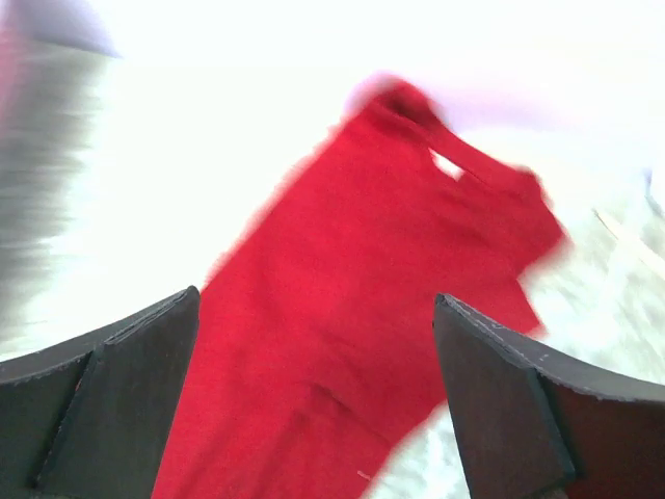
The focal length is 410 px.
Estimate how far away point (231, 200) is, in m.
0.375
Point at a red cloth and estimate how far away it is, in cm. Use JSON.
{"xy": [315, 371], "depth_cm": 35.6}
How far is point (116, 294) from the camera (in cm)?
35.4
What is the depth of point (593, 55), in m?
0.280
